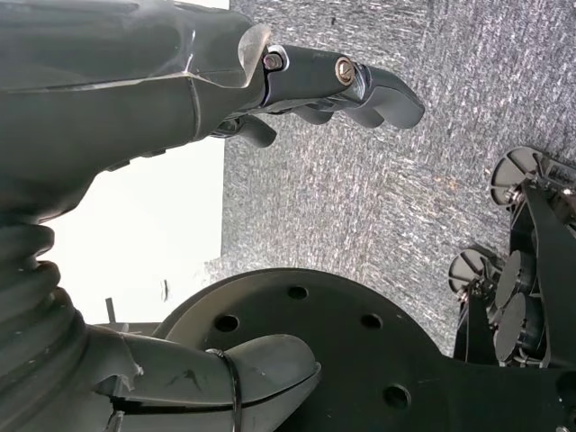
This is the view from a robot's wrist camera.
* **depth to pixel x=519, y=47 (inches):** 21.8
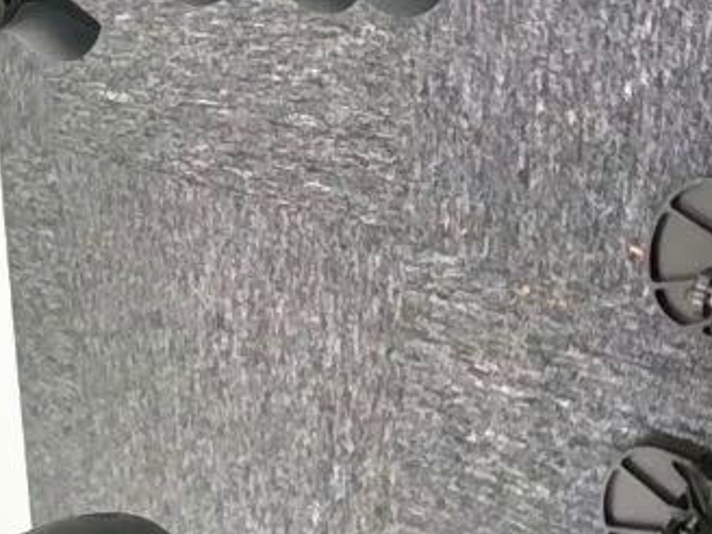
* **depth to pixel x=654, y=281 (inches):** 27.3
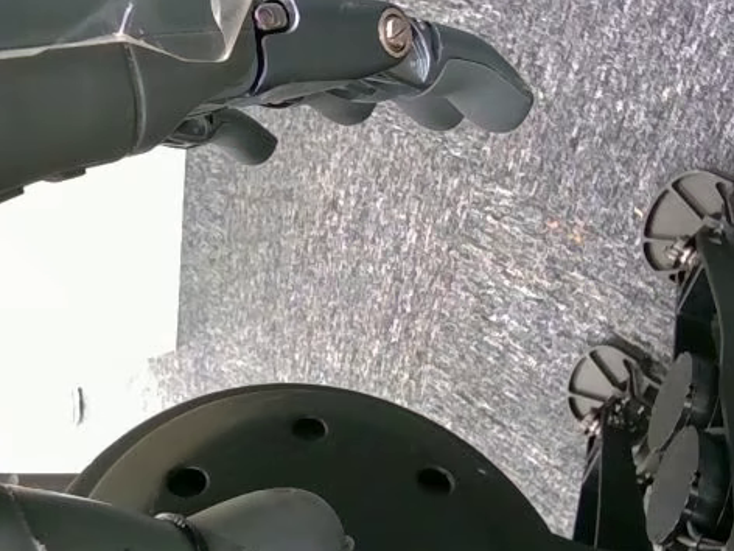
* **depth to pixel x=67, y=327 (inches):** 54.6
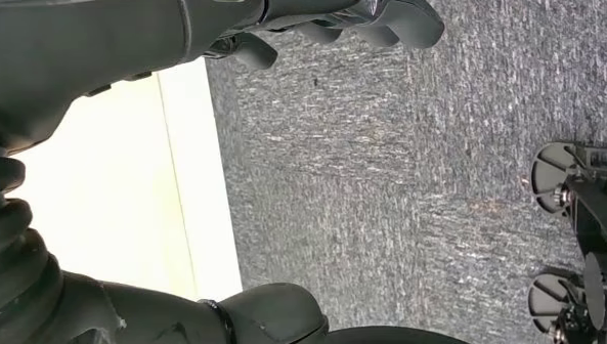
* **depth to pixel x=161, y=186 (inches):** 48.6
